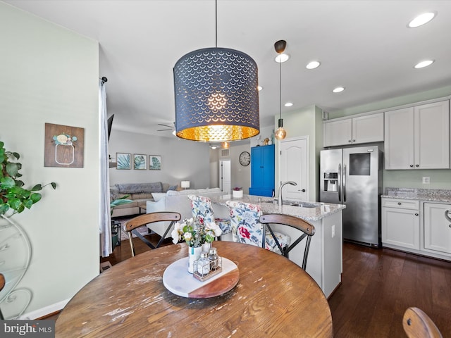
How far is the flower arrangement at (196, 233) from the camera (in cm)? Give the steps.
Edges: (172, 240), (220, 228)
Real size: about 28.3 cm
Apparent size = sqrt((220 - 172)^2 + (240 - 228)^2) = 49 px
Focal length: about 190 px
Distance = focal length * real size / apparent size = 190 * 28.3 / 49 = 109.7 cm
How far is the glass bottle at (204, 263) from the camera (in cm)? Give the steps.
Edges: (204, 253), (202, 276)
Real size: about 12.4 cm
Apparent size = sqrt((204 - 202)^2 + (276 - 253)^2) = 23 px
Distance = focal length * real size / apparent size = 190 * 12.4 / 23 = 102.4 cm
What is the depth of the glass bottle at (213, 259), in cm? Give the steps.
Edges: (211, 247), (215, 270)
Real size: about 12.6 cm
Apparent size = sqrt((215 - 211)^2 + (270 - 247)^2) = 23 px
Distance = focal length * real size / apparent size = 190 * 12.6 / 23 = 104.1 cm
